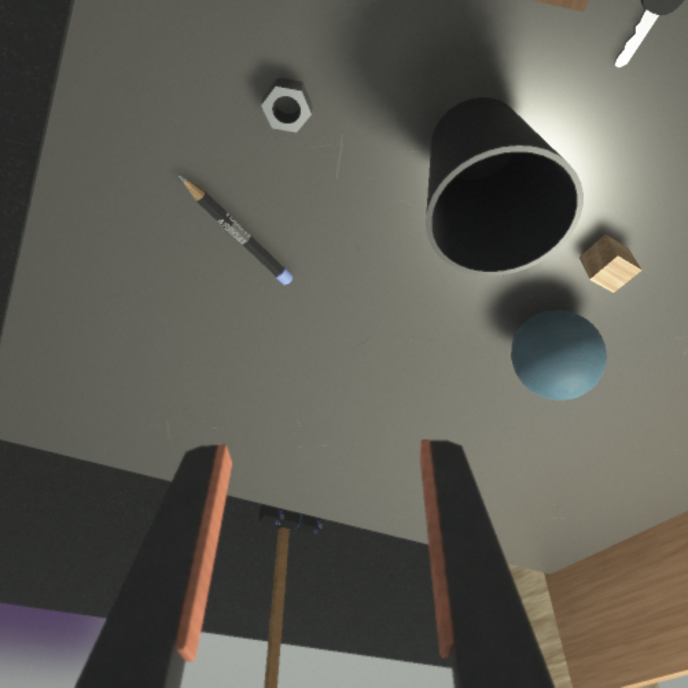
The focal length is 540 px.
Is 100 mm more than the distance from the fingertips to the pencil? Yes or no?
no
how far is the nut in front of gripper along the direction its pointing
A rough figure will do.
251 mm
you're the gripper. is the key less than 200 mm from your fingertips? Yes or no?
no
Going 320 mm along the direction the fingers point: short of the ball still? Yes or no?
no
